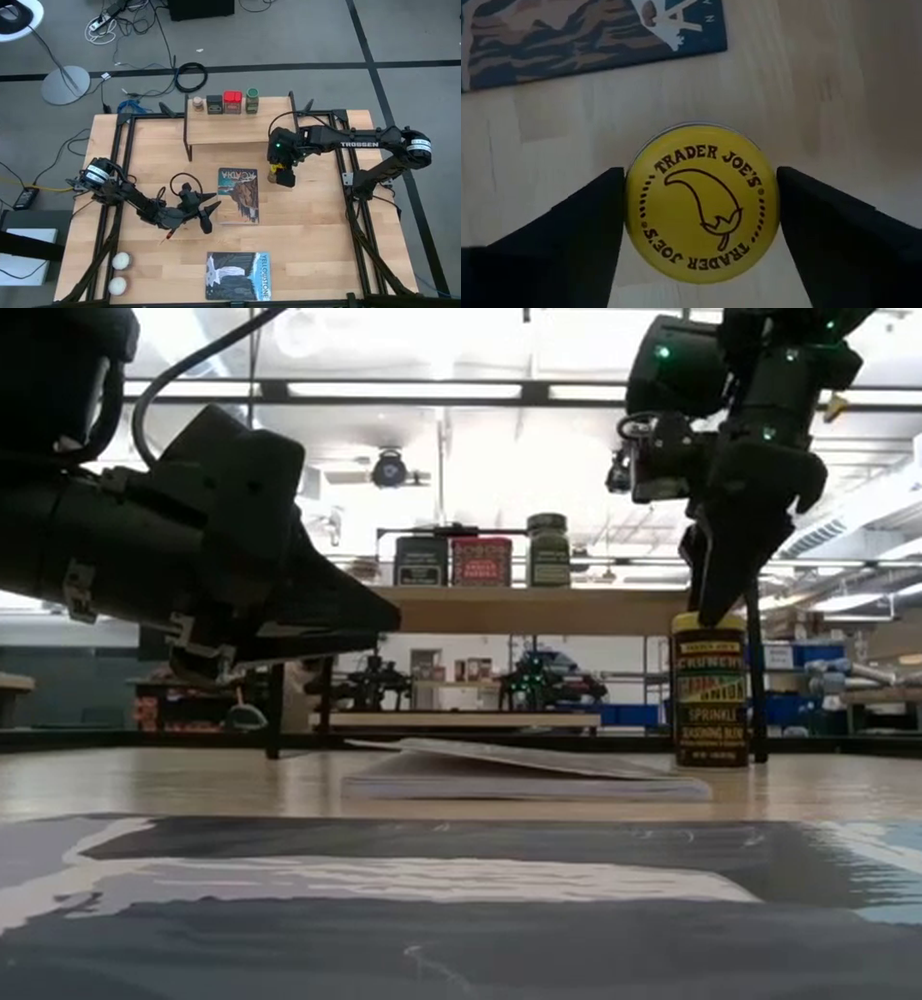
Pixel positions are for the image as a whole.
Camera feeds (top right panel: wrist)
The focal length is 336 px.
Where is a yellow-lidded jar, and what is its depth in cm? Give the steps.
Location: (702, 202)
Edges: (702, 124), (702, 283)
Span in the image = 283 - 124 = 159 px
Physical span ≈ 4.6 cm
Distance from the camera = focal length × physical span / span in the image = 336 × 4.6 / 159 = 9.7 cm
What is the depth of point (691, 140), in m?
0.10
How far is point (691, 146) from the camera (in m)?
0.10
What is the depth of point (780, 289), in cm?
20.5
